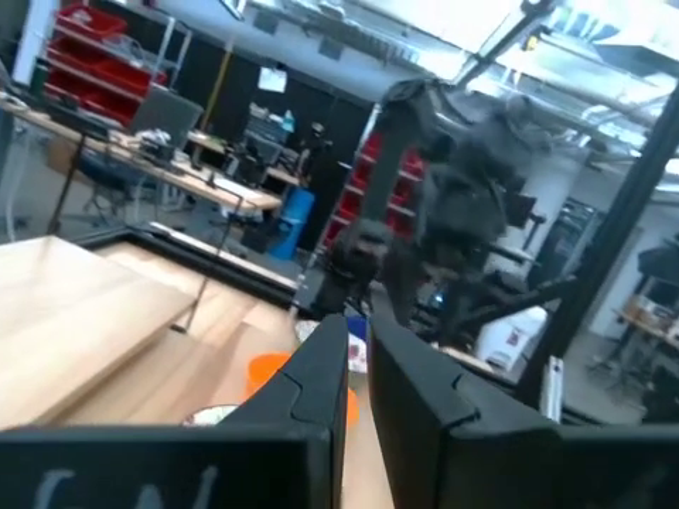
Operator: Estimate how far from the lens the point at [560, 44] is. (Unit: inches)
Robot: Approx. 153.3 in.
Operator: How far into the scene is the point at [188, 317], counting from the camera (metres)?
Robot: Approx. 0.591 m.
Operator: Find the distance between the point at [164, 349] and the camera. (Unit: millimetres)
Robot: Approx. 509 mm.
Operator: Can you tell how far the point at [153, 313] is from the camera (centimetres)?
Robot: Approx. 48.1 cm.
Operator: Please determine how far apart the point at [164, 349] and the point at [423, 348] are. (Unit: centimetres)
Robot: Approx. 48.4 cm.
